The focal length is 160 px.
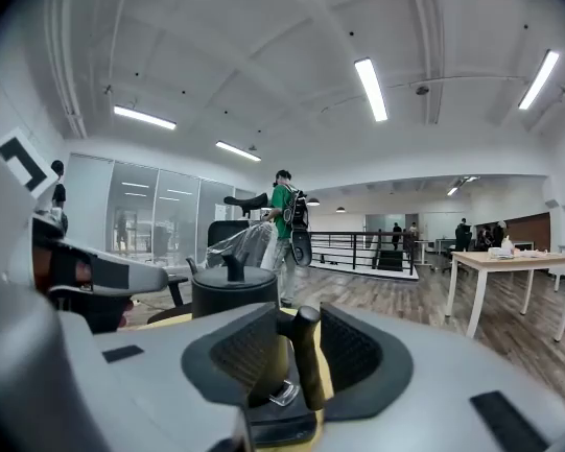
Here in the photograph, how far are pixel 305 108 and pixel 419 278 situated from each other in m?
4.312

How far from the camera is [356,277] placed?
2.920m

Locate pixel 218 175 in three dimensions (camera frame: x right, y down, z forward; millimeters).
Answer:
(-1899, -1479, 4471)

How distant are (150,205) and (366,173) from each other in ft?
16.599

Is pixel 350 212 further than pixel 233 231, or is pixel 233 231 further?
pixel 350 212

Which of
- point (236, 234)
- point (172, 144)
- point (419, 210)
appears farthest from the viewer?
point (419, 210)

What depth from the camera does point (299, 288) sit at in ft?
8.058

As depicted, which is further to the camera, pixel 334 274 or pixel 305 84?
pixel 334 274

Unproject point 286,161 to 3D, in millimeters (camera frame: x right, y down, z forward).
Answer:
(112, -2031, 4764)

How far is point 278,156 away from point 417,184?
4.559 m

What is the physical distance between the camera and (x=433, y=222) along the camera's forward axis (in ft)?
12.511

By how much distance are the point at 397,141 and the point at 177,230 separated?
18.399 ft

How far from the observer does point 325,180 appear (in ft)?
12.903

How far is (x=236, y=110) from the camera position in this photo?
3116 millimetres

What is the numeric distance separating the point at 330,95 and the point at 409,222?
179.58 inches

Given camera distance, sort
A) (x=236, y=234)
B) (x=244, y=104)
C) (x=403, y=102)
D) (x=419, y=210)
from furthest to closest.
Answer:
(x=419, y=210) → (x=244, y=104) → (x=403, y=102) → (x=236, y=234)

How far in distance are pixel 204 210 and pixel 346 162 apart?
3950 millimetres

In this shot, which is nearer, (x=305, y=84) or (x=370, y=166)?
(x=305, y=84)

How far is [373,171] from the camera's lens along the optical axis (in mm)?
3126

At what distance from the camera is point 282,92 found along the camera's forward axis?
2593mm

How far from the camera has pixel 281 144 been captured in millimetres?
4416

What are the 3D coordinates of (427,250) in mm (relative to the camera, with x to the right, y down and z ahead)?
(4986, 833, 4170)

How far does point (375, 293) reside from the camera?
2018mm
